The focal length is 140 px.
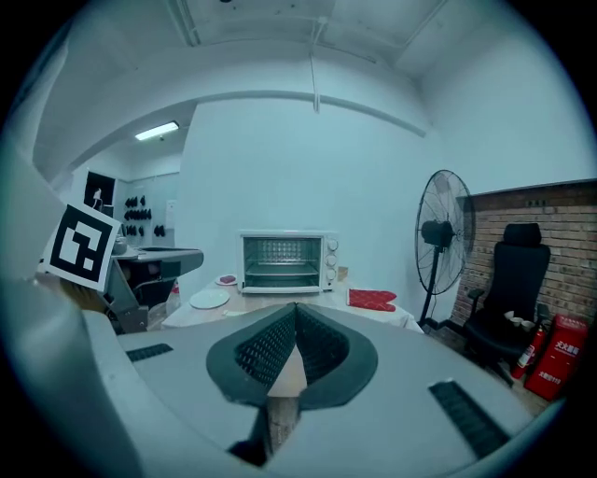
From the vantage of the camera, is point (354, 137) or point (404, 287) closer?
point (354, 137)

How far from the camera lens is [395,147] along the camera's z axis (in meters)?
0.983

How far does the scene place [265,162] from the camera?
34.17 inches

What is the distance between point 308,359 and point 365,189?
1094mm

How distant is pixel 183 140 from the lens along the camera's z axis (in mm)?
2069

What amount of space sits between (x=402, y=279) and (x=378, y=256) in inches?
14.87

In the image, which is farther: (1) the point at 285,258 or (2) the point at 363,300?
(1) the point at 285,258

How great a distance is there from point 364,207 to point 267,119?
38.31 inches

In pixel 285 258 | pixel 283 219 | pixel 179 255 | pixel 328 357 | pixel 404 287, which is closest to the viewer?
pixel 328 357

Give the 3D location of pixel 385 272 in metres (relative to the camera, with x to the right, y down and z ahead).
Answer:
(0.708, 0.291, 1.019)

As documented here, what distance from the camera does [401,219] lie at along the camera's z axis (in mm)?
1015

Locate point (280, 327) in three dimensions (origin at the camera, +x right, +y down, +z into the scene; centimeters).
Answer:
(-1.3, 6.3, 8.7)

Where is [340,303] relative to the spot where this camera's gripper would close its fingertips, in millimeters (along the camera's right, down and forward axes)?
(163, 202, 383)

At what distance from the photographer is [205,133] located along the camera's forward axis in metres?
0.794

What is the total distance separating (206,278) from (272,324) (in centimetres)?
102.3

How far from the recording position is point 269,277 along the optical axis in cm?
59.0

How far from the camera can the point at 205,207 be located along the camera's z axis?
2.742 feet

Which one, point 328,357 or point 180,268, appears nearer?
point 328,357

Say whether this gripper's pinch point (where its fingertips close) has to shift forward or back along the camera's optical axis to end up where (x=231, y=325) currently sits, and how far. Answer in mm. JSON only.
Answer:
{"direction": "back", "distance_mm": 33}

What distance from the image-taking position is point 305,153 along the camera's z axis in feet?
2.941

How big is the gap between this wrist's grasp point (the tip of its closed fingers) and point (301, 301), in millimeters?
454

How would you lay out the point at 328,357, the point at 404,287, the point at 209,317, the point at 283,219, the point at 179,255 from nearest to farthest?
the point at 328,357
the point at 179,255
the point at 209,317
the point at 283,219
the point at 404,287

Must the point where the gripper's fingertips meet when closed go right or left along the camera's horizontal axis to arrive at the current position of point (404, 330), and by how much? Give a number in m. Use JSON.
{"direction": "right", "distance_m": 0.071}

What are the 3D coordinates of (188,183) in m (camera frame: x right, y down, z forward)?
(-0.769, -0.372, 0.808)

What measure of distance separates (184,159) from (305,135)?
0.909m

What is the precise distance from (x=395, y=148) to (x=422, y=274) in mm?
1181

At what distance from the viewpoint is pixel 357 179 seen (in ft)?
3.119
